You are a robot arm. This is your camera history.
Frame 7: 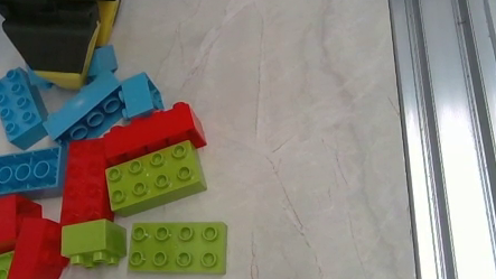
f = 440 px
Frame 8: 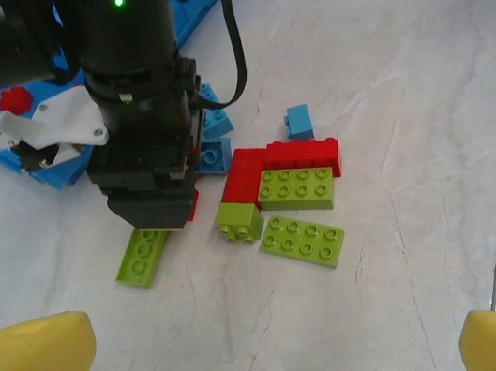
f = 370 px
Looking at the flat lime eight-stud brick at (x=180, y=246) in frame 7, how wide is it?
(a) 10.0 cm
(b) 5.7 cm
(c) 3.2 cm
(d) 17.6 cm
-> c
